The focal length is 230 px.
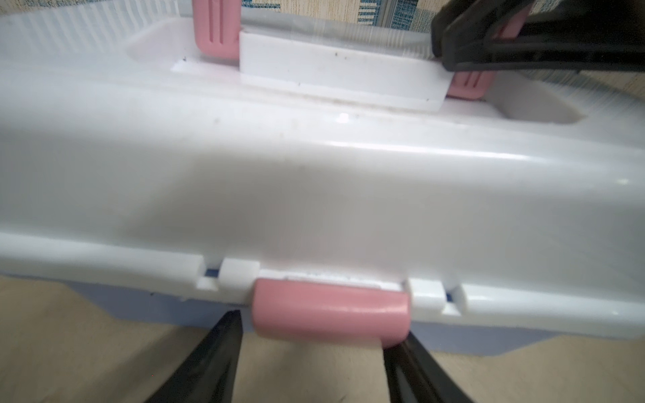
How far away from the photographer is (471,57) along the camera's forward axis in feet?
0.292

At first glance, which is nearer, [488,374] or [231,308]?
[231,308]

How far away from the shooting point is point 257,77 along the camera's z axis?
0.333 feet

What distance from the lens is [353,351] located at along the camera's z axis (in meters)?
0.132

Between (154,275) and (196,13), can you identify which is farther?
(196,13)

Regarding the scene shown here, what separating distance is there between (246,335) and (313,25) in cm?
16.5

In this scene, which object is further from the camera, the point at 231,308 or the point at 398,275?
the point at 231,308

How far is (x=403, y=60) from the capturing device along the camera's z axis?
99 mm

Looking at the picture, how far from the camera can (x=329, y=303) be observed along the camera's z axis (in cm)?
6.8

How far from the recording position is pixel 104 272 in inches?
2.78

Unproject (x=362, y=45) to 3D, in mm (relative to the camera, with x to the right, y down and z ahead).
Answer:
(25, -66, 107)

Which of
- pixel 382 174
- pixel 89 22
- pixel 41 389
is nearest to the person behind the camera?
pixel 382 174

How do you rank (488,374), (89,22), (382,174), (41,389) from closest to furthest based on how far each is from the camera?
1. (382,174)
2. (89,22)
3. (41,389)
4. (488,374)

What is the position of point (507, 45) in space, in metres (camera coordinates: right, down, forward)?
(0.074, -0.052, 0.084)

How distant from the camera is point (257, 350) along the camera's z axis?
12.8 cm

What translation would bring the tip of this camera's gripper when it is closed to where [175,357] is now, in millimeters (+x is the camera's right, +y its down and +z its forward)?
(-72, 32, 29)

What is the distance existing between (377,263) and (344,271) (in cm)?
1.1

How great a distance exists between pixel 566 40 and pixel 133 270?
16.5 cm

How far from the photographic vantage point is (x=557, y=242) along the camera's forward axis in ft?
0.208

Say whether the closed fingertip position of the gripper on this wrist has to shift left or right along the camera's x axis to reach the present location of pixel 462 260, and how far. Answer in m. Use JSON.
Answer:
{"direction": "right", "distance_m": 0.047}

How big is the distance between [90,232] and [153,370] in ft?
0.301

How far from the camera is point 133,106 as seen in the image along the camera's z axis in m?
0.051

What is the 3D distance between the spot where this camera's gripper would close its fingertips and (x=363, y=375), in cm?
6.1

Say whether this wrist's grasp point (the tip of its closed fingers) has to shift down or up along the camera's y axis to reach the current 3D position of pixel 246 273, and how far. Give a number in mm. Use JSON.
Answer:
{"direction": "up", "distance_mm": 28}

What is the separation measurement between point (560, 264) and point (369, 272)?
5.7 centimetres

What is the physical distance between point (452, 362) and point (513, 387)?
0.108ft

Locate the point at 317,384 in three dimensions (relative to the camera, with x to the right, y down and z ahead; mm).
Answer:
(4, 95, 121)
